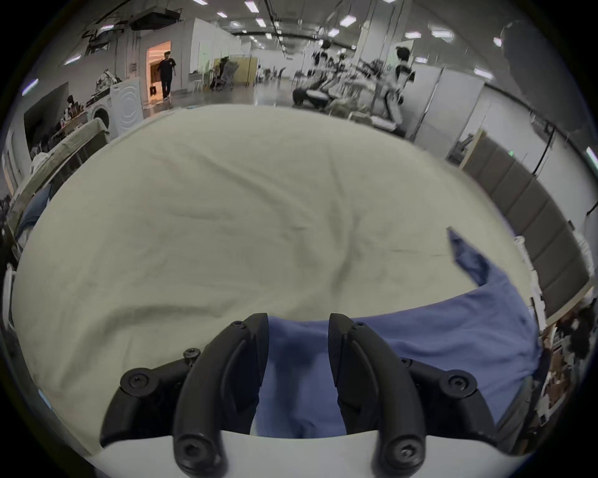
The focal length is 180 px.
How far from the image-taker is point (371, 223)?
0.769 ft

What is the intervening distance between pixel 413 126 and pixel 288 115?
339.0 centimetres

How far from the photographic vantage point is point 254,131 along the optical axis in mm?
392

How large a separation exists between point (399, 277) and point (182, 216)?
10.72 inches

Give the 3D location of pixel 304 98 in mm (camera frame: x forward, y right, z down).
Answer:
(2683, 106, -2697)

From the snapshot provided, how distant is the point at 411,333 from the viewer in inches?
5.18

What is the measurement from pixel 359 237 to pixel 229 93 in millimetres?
5979

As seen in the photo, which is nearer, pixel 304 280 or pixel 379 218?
pixel 304 280

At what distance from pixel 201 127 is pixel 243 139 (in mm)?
189

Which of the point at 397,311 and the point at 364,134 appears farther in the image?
the point at 364,134

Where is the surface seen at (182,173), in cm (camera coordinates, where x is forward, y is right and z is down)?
(24.2, -19.5, -11.2)

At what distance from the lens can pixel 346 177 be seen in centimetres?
30.3

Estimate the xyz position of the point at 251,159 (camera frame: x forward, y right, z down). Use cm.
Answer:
(29.3, -8.6, -14.6)

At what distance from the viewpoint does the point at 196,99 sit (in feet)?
10.56

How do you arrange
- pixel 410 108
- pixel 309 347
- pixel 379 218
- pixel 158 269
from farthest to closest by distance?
pixel 410 108, pixel 379 218, pixel 158 269, pixel 309 347

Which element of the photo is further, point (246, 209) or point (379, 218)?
point (379, 218)

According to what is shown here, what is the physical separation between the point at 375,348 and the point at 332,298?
91mm

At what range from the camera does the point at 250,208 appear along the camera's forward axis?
0.21 meters

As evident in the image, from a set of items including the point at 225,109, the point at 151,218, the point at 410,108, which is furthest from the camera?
the point at 410,108

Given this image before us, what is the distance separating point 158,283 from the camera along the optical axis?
13.2cm

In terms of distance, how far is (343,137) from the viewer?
0.48 meters

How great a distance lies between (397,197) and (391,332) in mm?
258

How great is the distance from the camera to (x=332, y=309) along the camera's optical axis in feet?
0.48
